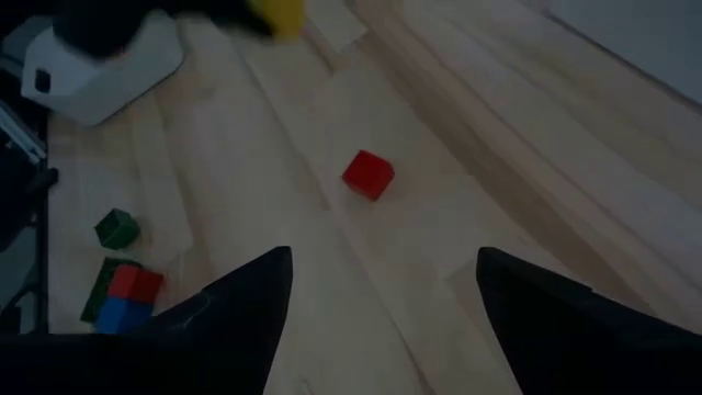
Project the centers of the long green brick at (99, 294) and the small red brick at (369, 173) onto the image's horizontal axis. Which end of the resulting interval, right or left, comes from the small red brick at (369, 173)?
(1) left
(2) right
2
If you read the photo like a line of Hebrew text, does the long green brick at (99, 294) come before or after the middle?
(1) after
(2) before
1
